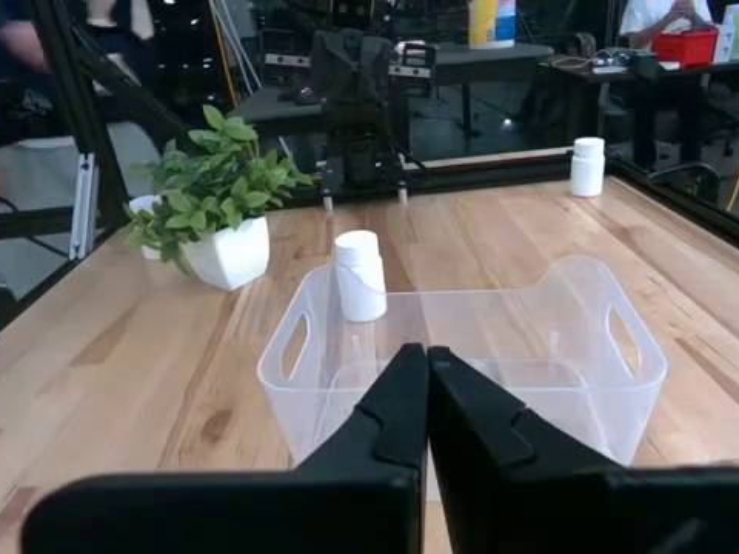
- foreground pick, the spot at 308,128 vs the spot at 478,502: the spot at 478,502
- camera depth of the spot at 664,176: 62.0 cm
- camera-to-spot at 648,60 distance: 216.9 cm
